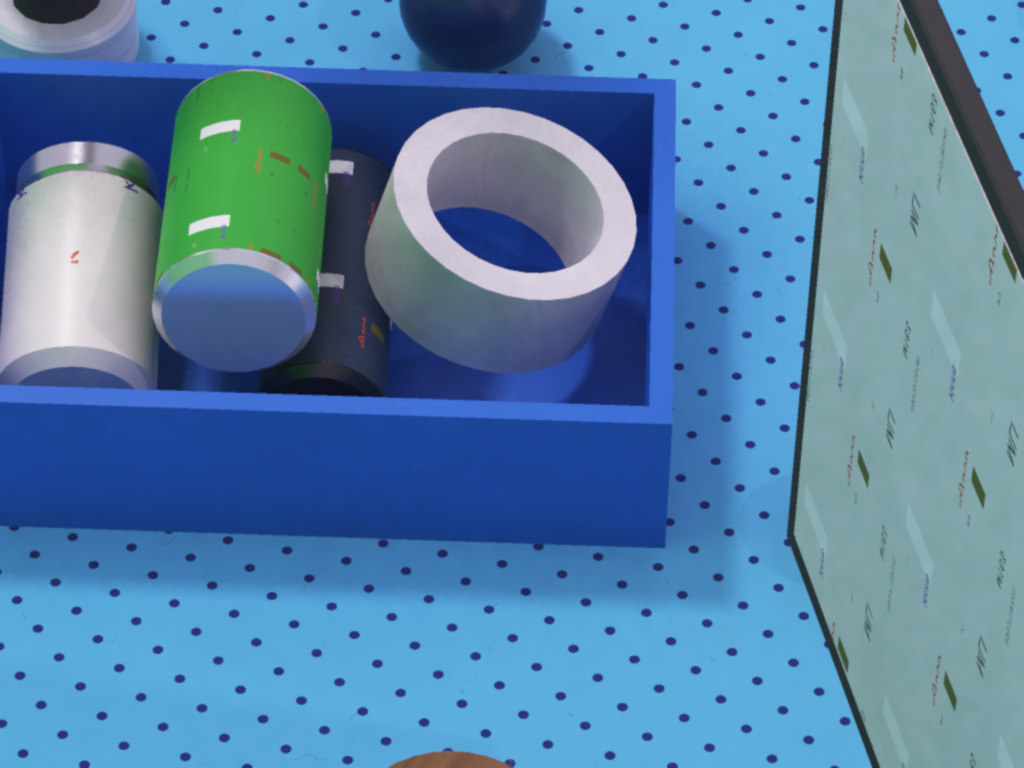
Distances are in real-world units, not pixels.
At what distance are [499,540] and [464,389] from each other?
3.31 inches

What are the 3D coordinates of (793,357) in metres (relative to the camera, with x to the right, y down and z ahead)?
(0.120, -0.011, 1.817)

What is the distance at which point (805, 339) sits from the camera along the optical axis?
1.472 meters

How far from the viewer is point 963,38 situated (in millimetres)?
1956

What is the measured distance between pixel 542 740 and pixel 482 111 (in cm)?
27.8

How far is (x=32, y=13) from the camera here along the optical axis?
6.239 feet

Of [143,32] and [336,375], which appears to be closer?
[336,375]

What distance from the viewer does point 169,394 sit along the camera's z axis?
1.696 metres

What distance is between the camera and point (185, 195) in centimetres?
172.6

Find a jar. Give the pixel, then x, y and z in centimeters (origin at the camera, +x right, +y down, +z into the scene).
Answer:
(82, 270), at (-17.5, -4.6, 174.5)

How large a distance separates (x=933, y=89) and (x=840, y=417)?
0.665 ft

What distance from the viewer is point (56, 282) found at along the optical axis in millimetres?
1742

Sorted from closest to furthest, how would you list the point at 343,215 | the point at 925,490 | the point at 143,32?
the point at 925,490 → the point at 343,215 → the point at 143,32

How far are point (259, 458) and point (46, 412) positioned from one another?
0.286ft

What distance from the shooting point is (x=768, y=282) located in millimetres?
1847

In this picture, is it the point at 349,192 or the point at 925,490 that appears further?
the point at 349,192

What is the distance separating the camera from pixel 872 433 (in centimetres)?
140.0

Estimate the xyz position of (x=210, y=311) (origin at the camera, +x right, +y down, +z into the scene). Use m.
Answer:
(-0.120, -0.029, 1.707)
